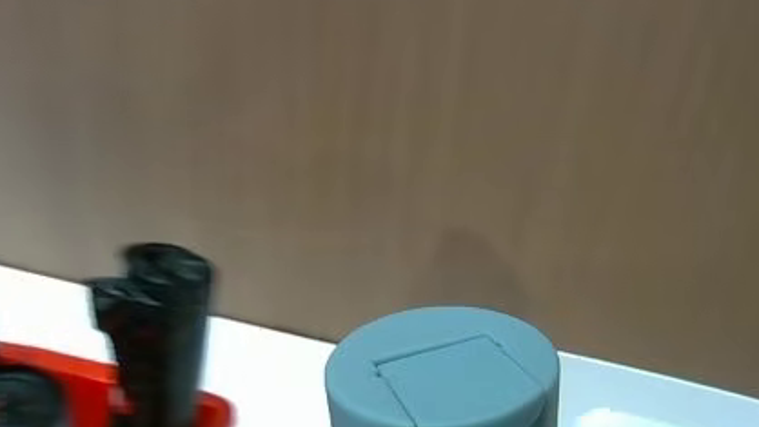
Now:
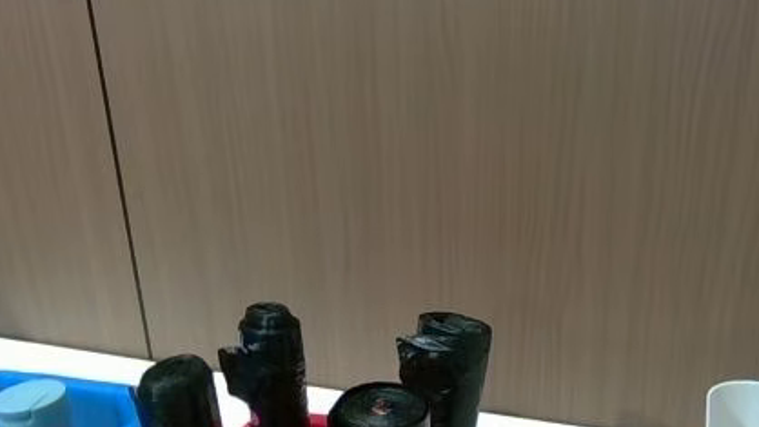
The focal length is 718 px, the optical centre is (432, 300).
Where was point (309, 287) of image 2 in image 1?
[60, 164]
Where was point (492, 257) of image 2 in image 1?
[281, 152]
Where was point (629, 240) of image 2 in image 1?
[441, 152]
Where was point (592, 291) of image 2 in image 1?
[396, 207]
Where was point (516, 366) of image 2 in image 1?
[308, 281]
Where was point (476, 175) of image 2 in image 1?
[261, 47]
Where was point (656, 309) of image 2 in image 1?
[467, 236]
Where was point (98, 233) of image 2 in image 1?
out of view
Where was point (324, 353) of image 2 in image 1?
[84, 244]
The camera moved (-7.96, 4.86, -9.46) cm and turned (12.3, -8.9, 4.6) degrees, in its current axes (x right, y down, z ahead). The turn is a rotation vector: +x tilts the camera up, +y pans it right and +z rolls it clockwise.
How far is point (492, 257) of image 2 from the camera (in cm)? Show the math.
Same point in image 1: (281, 152)
Lens distortion: small
Without the rotation = (281, 152) rotated by (-12.3, 8.9, -4.6) degrees = (392, 317)
Disparity in x = 392 - 492 = -100 px
Pixels from centre = 392 - 432 = -40 px
Depth = (focal length * move right - pixels from centre * move ahead) / disparity = (718 * (-7.96) - (-40) * (-9.46)) / (-100) = (-5715.28 - 378.4) / (-100) = -6093.68 / (-100) = 60.9 cm
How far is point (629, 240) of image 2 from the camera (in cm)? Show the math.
Same point in image 1: (441, 152)
Lens distortion: small
Without the rotation = (441, 152) rotated by (-12.3, 8.9, -4.6) degrees = (547, 303)
Disparity in x = 547 - 629 = -82 px
Pixels from centre = 547 - 432 = 115 px
Depth = (focal length * move right - pixels from centre * move ahead) / disparity = (718 * (-7.96) - 115 * (-9.46)) / (-82) = (-5715.28 - (-1087.9)) / (-82) = -4627.38 / (-82) = 56.4 cm
